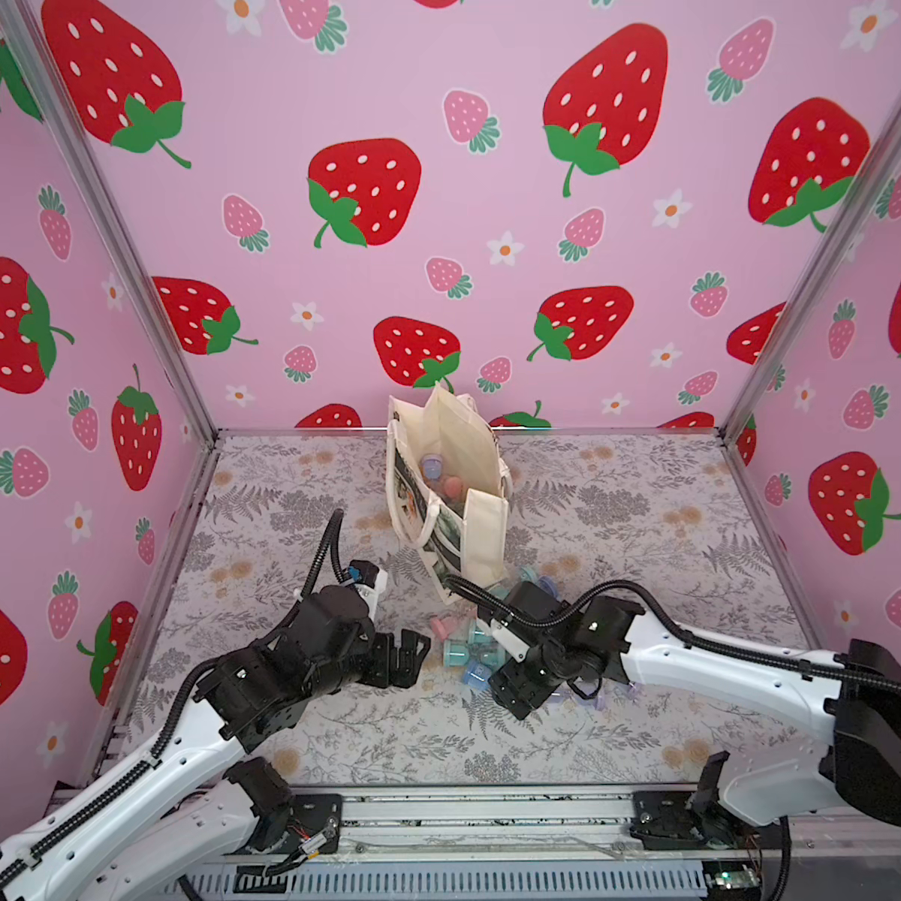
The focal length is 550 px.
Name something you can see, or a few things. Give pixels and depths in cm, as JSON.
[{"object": "aluminium base rail", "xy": [648, 841], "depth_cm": 73.7}, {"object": "left aluminium corner post", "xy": [82, 152], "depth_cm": 79.9}]
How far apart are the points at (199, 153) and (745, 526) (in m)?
1.156
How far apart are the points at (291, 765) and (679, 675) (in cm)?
58.2
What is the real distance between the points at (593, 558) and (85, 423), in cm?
88.9
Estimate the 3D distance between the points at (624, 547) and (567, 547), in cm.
10.9
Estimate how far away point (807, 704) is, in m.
0.443
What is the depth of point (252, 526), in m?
1.083
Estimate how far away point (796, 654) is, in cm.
48.0
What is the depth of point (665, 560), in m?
1.033
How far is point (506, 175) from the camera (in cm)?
86.3
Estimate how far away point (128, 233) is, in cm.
91.5
